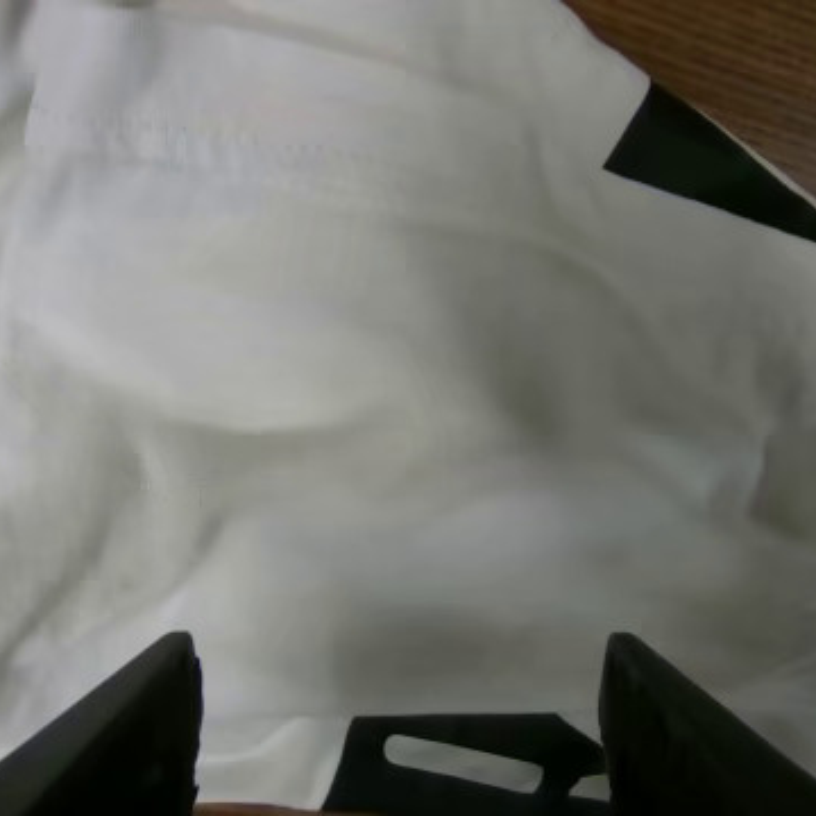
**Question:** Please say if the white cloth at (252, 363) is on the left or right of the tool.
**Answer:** Left.

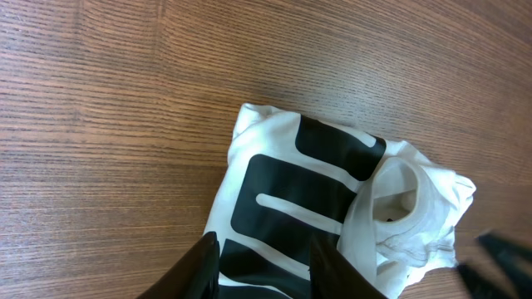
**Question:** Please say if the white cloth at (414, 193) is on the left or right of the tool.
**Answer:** Right.

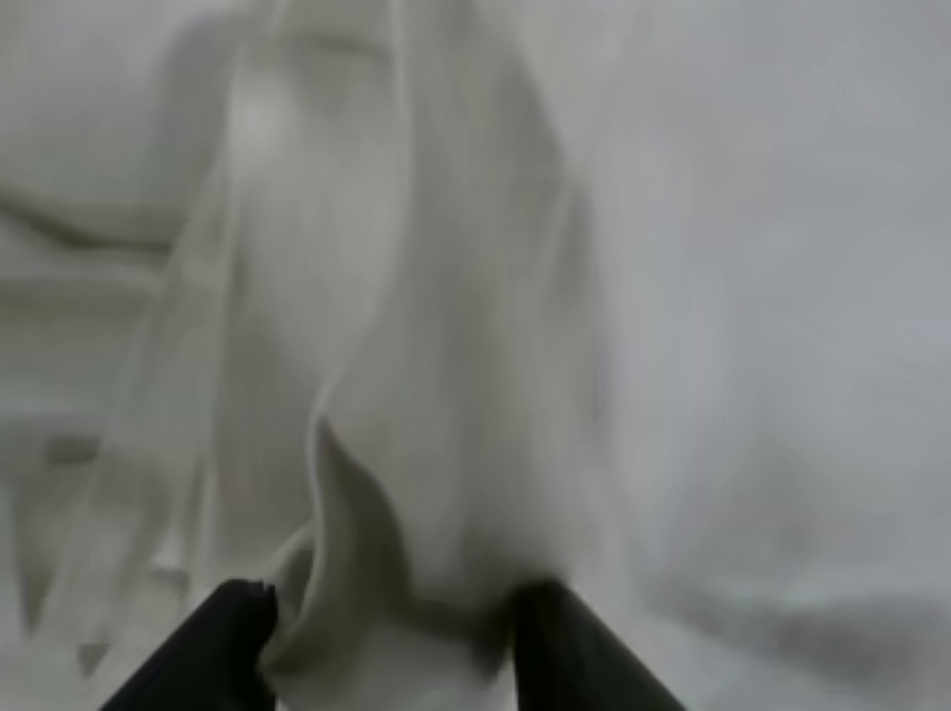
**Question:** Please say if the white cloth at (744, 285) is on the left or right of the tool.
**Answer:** Right.

